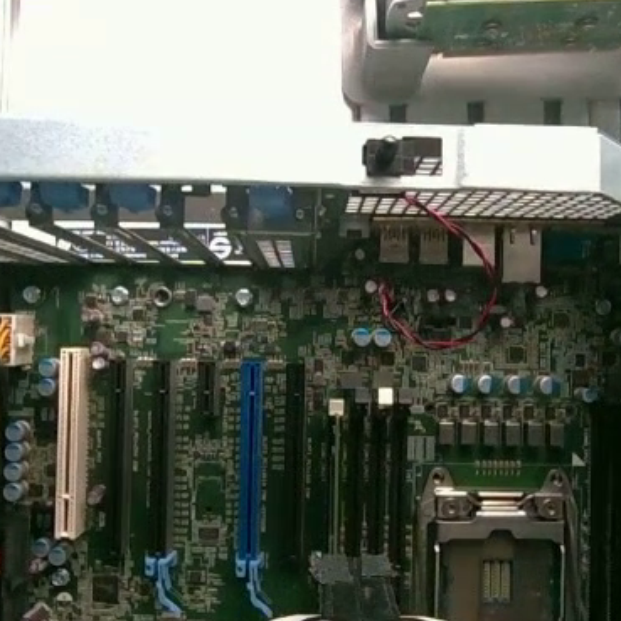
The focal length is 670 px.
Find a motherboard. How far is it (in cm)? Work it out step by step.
Location: (233, 441)
Endpoints: (6, 479), (592, 438)
Span in pixels = √((592 − 6)² + (479 − 438)²) = 587 px
True span ≈ 27.6 cm
Distance = focal length × true span / span in pixels = 670 × 27.6 / 587 = 31.5 cm
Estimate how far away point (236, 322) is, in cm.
31.7
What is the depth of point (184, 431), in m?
0.315
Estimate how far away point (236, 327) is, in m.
0.317
